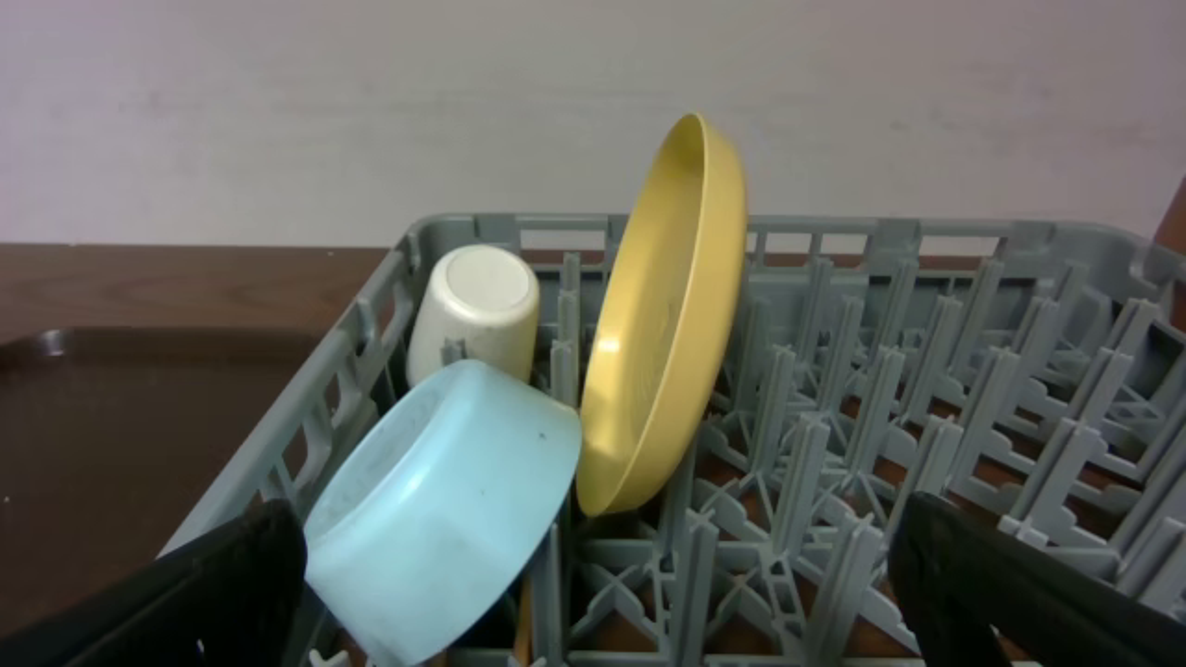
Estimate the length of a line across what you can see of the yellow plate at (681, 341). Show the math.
Actual size ≈ 14.8 cm
Edge pixels: (614, 510), (715, 132)
Size in the image = √((715 - 614)² + (510 - 132)²) = 391 px
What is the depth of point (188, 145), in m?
0.583
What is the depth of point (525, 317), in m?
0.311
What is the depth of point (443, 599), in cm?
18.4
